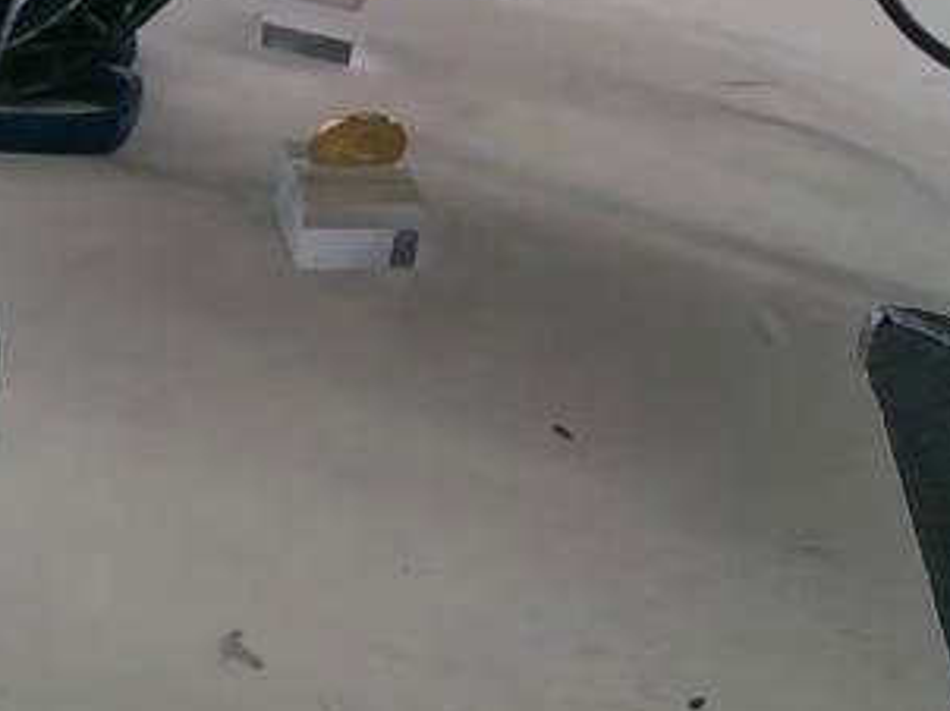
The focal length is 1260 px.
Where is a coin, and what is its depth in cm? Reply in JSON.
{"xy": [357, 139], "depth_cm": 28.7}
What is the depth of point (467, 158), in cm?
33.8
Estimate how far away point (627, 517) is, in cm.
23.0
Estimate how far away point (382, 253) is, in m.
0.29
